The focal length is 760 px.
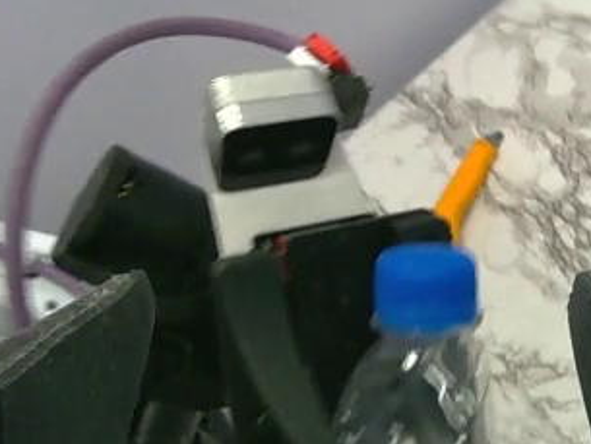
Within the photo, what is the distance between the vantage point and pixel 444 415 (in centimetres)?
21.7

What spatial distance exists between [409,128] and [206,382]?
0.490 metres

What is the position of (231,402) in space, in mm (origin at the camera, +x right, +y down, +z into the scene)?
(-21, 60, 262)

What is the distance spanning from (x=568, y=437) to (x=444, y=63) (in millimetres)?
465

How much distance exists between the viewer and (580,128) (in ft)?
2.255

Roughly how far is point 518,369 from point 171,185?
1.165 ft

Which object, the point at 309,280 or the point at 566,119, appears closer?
the point at 309,280

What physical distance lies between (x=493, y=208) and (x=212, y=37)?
1.099 ft

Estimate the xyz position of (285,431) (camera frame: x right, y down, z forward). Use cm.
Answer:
(-0.2, 6.4, 23.9)

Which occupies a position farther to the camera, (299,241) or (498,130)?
(498,130)

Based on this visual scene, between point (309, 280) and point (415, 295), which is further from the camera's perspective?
point (309, 280)

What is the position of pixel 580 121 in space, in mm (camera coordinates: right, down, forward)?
(271, -96, 694)

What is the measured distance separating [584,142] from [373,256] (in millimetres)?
473

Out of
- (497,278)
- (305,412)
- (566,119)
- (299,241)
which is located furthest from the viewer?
(566,119)

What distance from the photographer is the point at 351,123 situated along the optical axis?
0.268 m

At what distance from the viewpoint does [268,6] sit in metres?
0.797

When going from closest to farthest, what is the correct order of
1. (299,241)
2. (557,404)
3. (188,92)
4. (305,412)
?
(305,412) → (299,241) → (557,404) → (188,92)

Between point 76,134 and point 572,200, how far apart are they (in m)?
0.483

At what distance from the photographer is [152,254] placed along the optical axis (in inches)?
13.31

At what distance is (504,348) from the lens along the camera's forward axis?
60.0 cm

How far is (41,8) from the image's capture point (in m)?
0.707

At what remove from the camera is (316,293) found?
27.5 cm

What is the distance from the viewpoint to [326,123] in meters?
0.258
